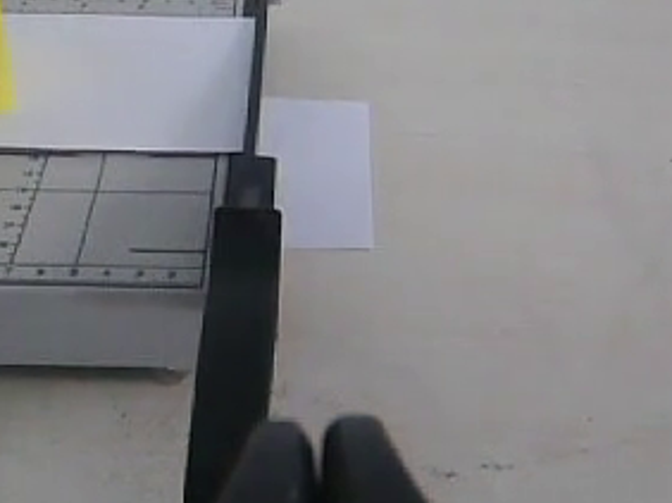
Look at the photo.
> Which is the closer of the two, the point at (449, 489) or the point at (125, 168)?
The point at (449, 489).
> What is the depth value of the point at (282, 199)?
Roughly 46.6 cm.
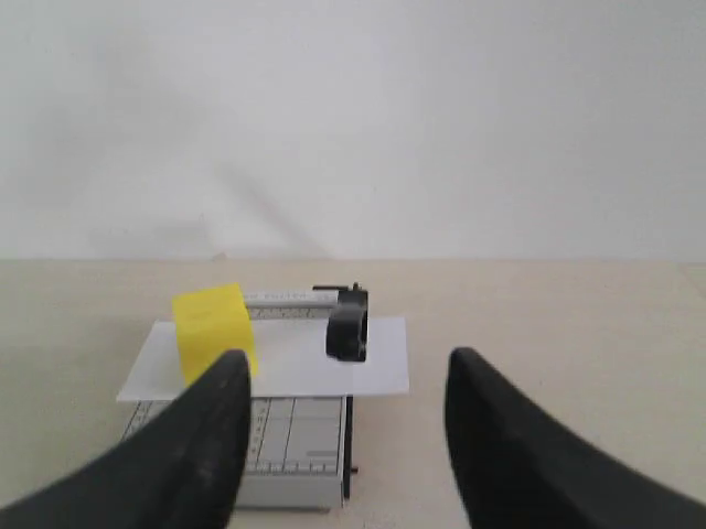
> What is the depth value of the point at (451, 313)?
Roughly 62.2 cm.
